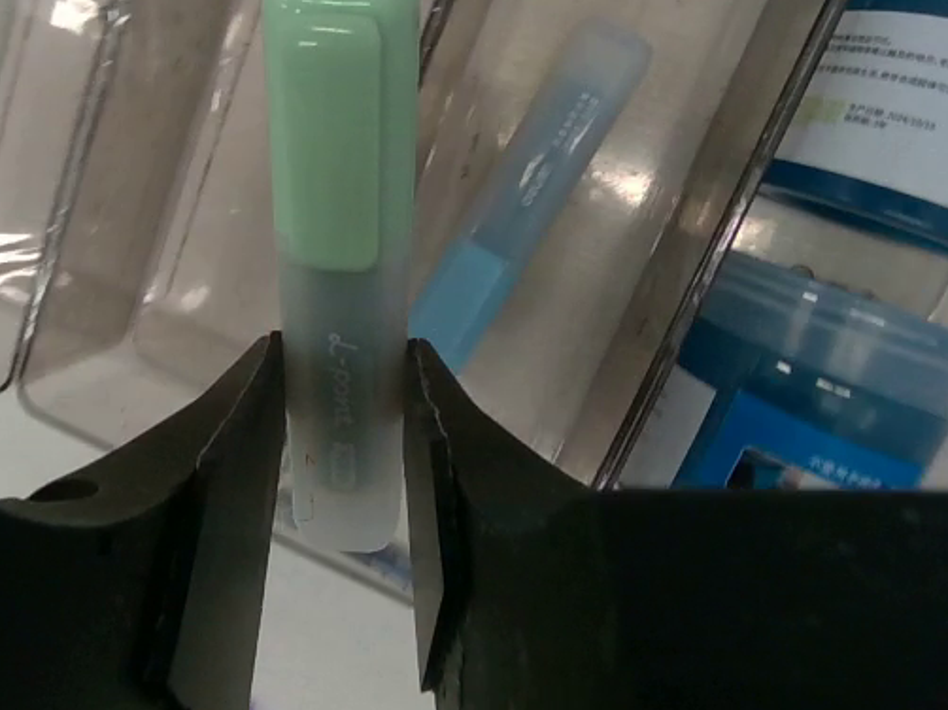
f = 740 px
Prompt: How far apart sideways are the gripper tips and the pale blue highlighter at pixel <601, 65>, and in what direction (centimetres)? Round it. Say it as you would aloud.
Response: Right by seven centimetres.

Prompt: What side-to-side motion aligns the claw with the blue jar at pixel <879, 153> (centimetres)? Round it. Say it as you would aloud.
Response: Right by eleven centimetres.

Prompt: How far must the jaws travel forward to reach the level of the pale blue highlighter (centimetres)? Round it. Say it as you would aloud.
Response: Eleven centimetres.

